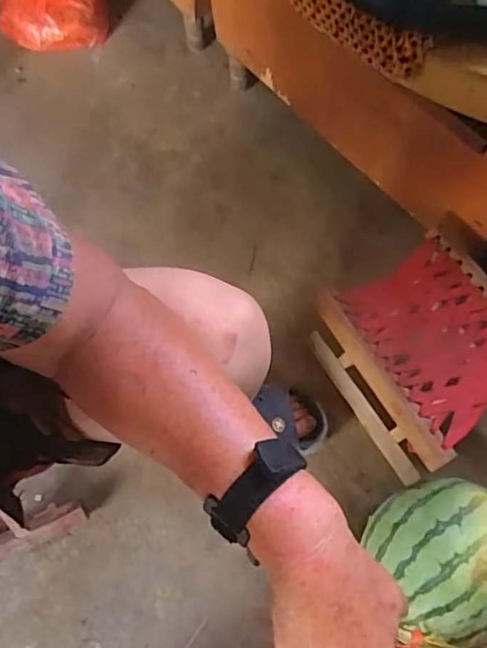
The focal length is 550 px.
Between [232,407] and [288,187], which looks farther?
[288,187]

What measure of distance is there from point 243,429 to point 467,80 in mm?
512

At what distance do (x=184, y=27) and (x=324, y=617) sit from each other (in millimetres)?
1205

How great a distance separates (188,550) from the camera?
81.9cm

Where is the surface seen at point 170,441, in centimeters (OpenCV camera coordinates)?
(-4.5, 7.3, 34.5)

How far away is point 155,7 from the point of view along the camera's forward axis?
1232mm

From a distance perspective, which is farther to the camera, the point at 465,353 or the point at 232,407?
the point at 465,353

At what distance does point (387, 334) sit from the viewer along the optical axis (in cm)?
76.4

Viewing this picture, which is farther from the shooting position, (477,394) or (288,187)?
(288,187)

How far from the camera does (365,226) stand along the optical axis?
41.42 inches

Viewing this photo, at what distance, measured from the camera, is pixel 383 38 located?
2.273ft

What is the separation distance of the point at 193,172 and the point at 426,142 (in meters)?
0.491

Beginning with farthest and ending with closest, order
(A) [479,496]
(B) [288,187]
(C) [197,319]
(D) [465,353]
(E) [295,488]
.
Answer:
(B) [288,187]
(D) [465,353]
(A) [479,496]
(C) [197,319]
(E) [295,488]

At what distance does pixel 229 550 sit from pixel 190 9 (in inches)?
40.65

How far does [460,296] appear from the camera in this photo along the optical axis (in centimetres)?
77.3

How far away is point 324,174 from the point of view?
1097mm

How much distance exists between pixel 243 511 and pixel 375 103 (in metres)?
0.681

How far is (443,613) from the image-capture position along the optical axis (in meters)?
0.610

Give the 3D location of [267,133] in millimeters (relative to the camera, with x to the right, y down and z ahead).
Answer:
(51, -392, 1154)

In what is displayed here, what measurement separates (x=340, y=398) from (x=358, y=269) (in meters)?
0.251

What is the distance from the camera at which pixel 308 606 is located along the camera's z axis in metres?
0.319

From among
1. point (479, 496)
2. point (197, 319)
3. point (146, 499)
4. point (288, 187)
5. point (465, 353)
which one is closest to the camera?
point (197, 319)

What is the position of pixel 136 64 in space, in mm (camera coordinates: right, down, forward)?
(-234, -570, 1248)
